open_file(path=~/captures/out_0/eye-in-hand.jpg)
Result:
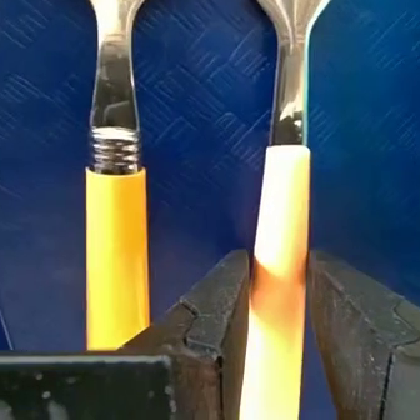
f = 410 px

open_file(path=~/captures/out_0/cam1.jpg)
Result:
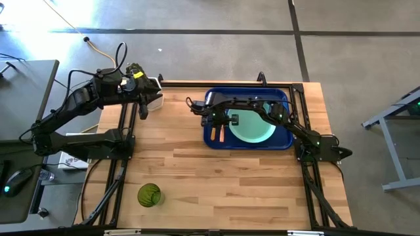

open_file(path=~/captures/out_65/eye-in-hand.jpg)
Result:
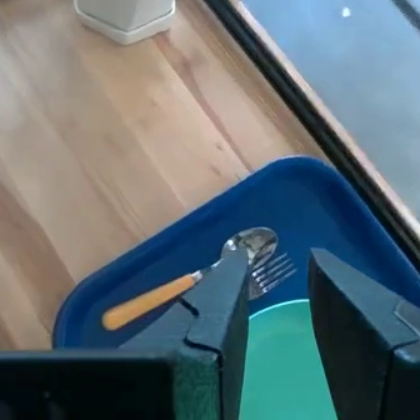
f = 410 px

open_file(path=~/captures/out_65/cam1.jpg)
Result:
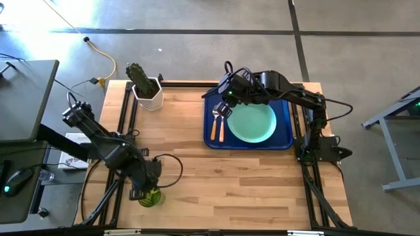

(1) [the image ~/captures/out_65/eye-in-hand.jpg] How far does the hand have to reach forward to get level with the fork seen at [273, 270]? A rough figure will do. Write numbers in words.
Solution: Twenty-nine centimetres.
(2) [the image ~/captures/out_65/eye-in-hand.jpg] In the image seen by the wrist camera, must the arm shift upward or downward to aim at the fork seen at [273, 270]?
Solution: Down.
